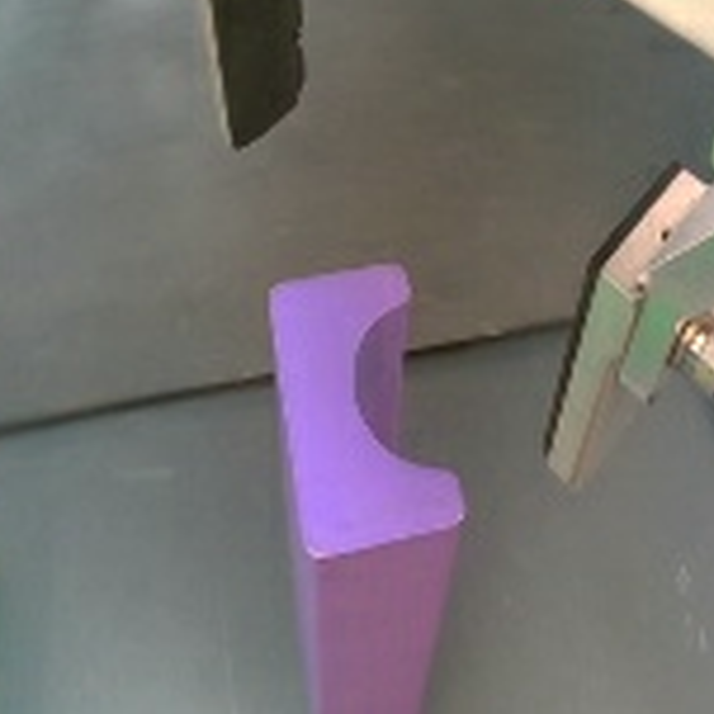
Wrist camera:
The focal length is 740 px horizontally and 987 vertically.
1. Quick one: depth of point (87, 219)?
The camera is 0.330 m from point (87, 219).
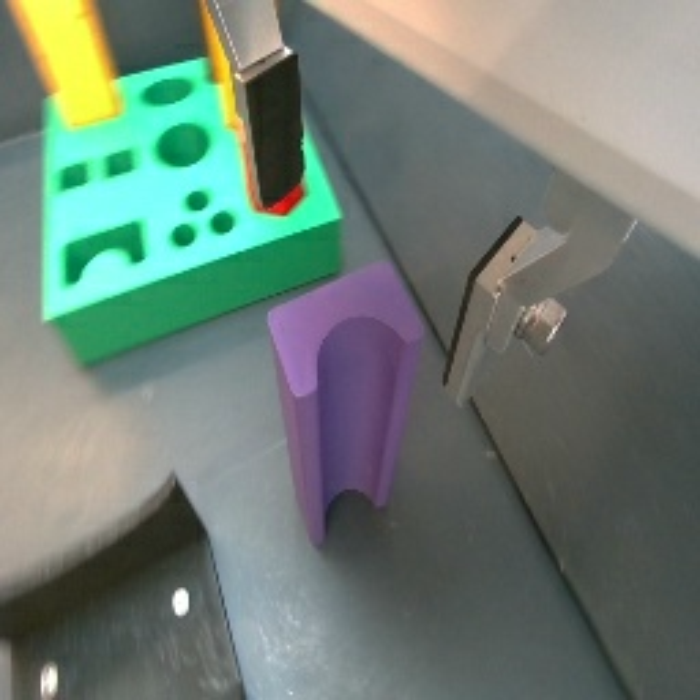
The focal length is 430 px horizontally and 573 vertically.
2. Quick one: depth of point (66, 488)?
The camera is 0.302 m from point (66, 488).
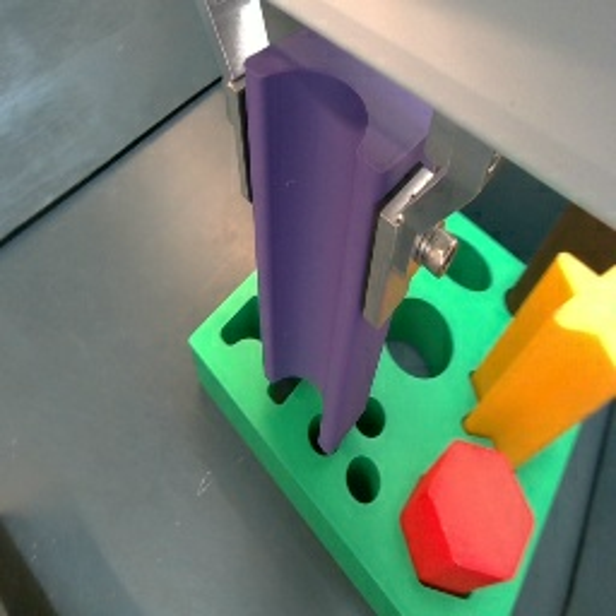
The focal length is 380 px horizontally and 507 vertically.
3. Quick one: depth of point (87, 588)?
The camera is 0.241 m from point (87, 588).
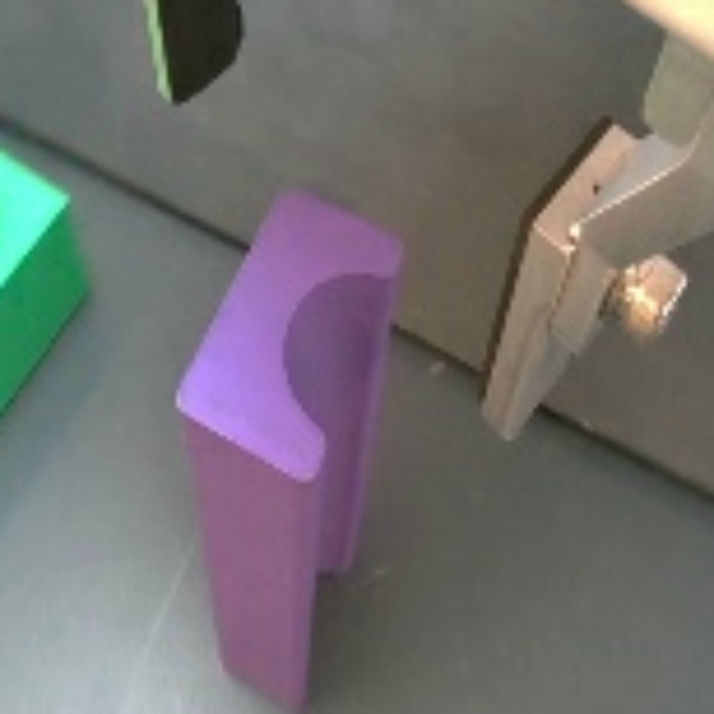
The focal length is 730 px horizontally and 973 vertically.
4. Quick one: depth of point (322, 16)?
The camera is 0.344 m from point (322, 16).
